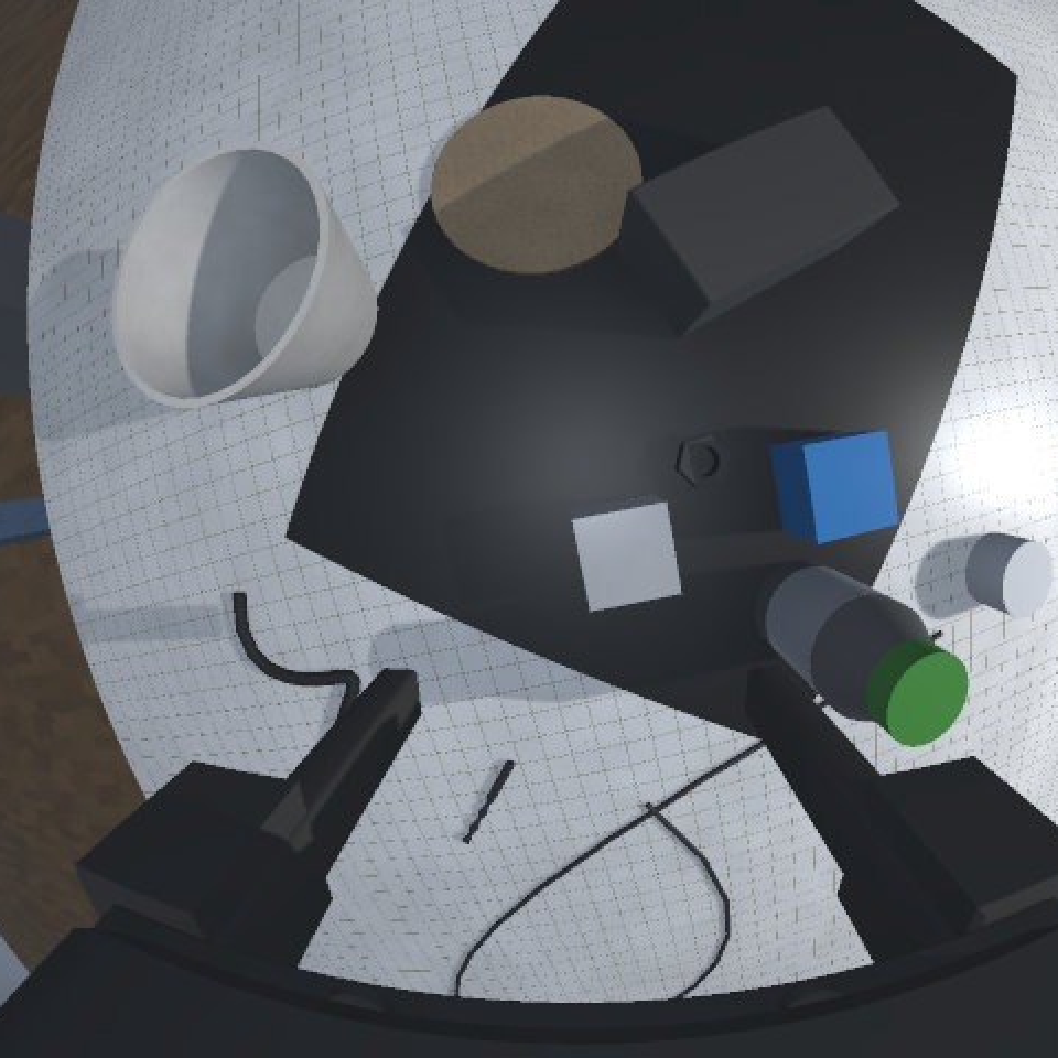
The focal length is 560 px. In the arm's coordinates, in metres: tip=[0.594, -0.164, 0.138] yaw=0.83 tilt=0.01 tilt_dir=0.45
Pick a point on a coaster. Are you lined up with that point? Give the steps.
Coaster: pixel (534, 186)
Where the gripper would land: (579, 579)
Gap right in the image ≈ -0.019 m
Gap up in the image ≈ 0.170 m
Image right, in the arm's axes = (cos(yaw), sin(yaw)) = (cos(0.83), sin(0.83)) = (0.675, 0.738)
Image up, in the arm's axes = (-sin(yaw), cos(yaw)) = (-0.738, 0.675)
Move = gap right × image right + gap up × image up = -0.019 × (0.675, 0.738) + 0.170 × (-0.738, 0.675) = (-0.138, 0.101) m
New position = tip + move = (0.594, -0.164) + (-0.138, 0.101) = (0.456, -0.063) m
Length of the move = √((-0.138)² + 0.101²) = 0.171 m
Lined up (within 0.02 m)? 0.171 ≥ 0.02, so no
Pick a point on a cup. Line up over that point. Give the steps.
Cup: pixel (239, 283)
Where the gripper would land: (579, 579)
Gap right in the image ≈ -0.147 m
Gap up in the image ≈ 0.133 m
Image right, in the arm's axes = (cos(yaw), sin(yaw)) = (cos(0.83), sin(0.83)) = (0.675, 0.738)
Image up, in the arm's axes = (-sin(yaw), cos(yaw)) = (-0.738, 0.675)
Move = gap right × image right + gap up × image up = -0.147 × (0.675, 0.738) + 0.133 × (-0.738, 0.675) = (-0.197, -0.019) m
New position = tip + move = (0.594, -0.164) + (-0.197, -0.019) = (0.397, -0.183) m
Length of the move = √((-0.197)² + (-0.019)²) = 0.198 m
Lined up already (within 0.02 m)? 0.198 ≥ 0.02, so no
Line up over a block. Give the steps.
Block: pixel (627, 552)
Where the gripper would land: (579, 579)
Gap right in the image ≈ 0.017 m
Gap up in the image ≈ 0.018 m
Image right, in the arm's axes = (cos(yaw), sin(yaw)) = (cos(0.83), sin(0.83)) = (0.675, 0.738)
Image up, in the arm's axes = (-sin(yaw), cos(yaw)) = (-0.738, 0.675)
Move = gap right × image right + gap up × image up = 0.017 × (0.675, 0.738) + 0.018 × (-0.738, 0.675) = (-0.002, 0.025) m
New position = tip + move = (0.594, -0.164) + (-0.002, 0.025) = (0.592, -0.139) m
Length of the move = √((-0.002)² + 0.025²) = 0.025 m
Lined up already (within 0.02 m)? 0.025 ≥ 0.02, so no
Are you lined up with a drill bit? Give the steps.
Drill bit: pixel (490, 799)
Where the gripper would land: (579, 579)
Gap right in the image ≈ -0.043 m
Gap up in the image ≈ -0.108 m
Image right, in the arm's axes = (cos(yaw), sin(yaw)) = (cos(0.83), sin(0.83)) = (0.675, 0.738)
Image up, in the arm's axes = (-sin(yaw), cos(yaw)) = (-0.738, 0.675)
Move = gap right × image right + gap up × image up = -0.043 × (0.675, 0.738) + (-0.108) × (-0.738, 0.675) = (0.051, -0.105) m
New position = tip + move = (0.594, -0.164) + (0.051, -0.105) = (0.645, -0.269) m
Length of the move = √(0.051² + (-0.105)²) = 0.117 m
Lined up (within 0.02 m)? 0.117 ≥ 0.02, so no
